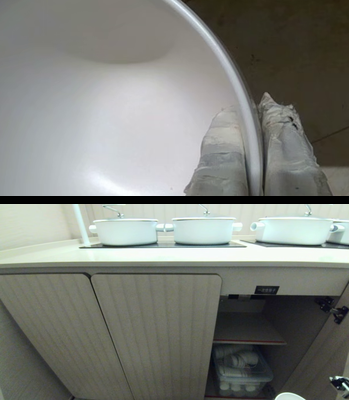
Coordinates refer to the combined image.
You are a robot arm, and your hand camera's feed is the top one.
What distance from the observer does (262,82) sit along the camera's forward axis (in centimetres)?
67.5

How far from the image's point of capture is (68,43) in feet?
0.50

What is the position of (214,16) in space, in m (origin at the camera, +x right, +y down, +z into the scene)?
(0.076, -0.149, 0.707)

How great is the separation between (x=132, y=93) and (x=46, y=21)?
0.04 metres

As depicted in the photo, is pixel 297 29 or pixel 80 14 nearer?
pixel 80 14

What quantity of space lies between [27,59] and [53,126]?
3.0 centimetres

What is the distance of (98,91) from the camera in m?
0.17

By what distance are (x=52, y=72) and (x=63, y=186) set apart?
0.05 m

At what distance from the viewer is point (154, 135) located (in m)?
0.17

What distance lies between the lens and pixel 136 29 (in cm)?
14.5

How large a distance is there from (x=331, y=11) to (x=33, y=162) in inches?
23.51

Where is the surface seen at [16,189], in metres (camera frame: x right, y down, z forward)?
(-0.063, 0.037, 0.156)

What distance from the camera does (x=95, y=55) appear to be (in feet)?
0.52

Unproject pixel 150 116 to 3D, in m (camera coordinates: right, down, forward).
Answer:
(-0.010, 0.008, 0.165)

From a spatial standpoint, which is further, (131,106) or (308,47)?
(308,47)

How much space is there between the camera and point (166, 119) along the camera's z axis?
0.532 ft

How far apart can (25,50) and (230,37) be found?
580 mm

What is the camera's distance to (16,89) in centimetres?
15.5

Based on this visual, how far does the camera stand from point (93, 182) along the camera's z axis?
6.65 inches

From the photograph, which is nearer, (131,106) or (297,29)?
(131,106)

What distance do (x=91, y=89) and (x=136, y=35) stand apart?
35 mm
